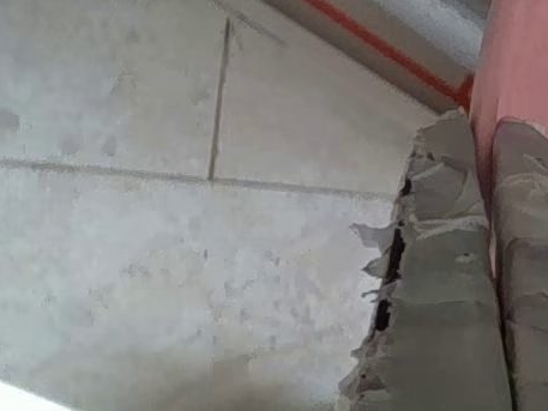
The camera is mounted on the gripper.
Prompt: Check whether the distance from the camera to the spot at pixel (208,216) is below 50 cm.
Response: No

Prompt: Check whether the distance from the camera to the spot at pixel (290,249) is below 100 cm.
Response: Yes

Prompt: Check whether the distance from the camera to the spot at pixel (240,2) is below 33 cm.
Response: No

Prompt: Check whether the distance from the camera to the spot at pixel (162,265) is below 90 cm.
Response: Yes

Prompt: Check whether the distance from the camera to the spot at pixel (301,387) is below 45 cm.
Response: No

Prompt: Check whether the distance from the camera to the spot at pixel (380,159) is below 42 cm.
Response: No

